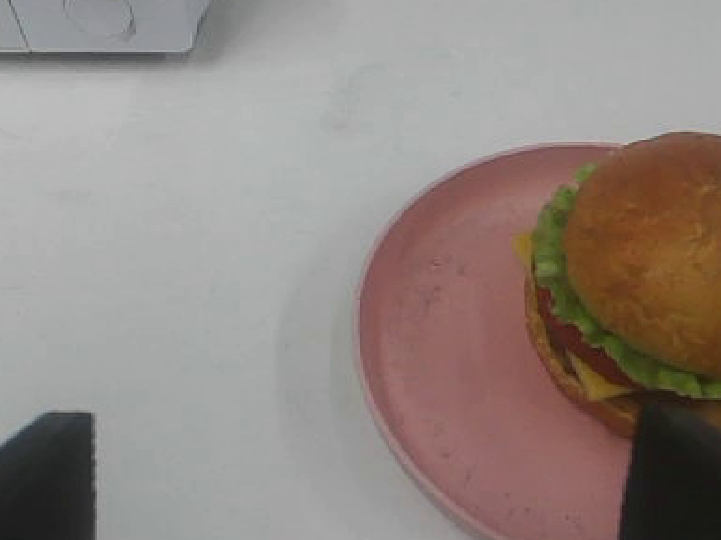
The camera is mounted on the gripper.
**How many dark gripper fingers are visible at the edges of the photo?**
Two gripper fingers

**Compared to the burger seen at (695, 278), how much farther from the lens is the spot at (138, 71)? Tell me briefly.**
Depth difference is 224 mm.

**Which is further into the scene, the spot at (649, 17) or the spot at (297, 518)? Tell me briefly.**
That's the spot at (649, 17).

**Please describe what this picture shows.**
A burger with lettuce, tomato and cheese rests on a round pink plate on a white surface, with part of a light grey object at the top left and two dark gripper fingers at the lower edges.

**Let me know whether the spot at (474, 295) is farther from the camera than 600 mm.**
no

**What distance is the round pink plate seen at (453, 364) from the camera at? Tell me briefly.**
403 mm.

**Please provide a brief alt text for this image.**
Burger on a pink plate

